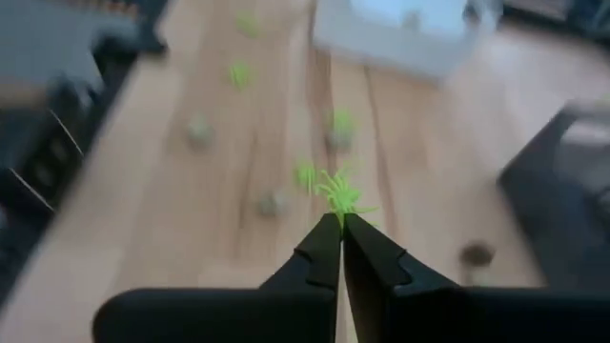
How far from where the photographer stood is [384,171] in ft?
0.909

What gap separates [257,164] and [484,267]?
19.4 cm

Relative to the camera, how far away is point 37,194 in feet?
0.546

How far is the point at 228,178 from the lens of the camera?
235 millimetres

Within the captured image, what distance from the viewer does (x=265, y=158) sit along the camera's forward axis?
0.253 meters

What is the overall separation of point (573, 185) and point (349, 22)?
0.294 meters

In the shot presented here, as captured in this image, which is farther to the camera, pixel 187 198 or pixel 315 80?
pixel 315 80

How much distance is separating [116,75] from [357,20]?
0.786 ft

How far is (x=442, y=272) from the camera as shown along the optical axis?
232 millimetres

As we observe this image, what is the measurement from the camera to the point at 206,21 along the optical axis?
34.4 centimetres

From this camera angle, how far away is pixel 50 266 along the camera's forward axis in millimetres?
174

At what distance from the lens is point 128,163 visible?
222 millimetres

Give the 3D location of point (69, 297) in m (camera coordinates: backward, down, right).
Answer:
(-0.168, 0.069, -0.131)

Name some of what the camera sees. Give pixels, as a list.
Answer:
- lime-green spider (340,196)

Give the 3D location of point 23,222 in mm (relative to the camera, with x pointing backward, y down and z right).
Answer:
(-182, 30, -170)

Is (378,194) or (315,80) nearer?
(378,194)

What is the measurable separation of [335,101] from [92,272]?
244 mm

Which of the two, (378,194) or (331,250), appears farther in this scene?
(378,194)
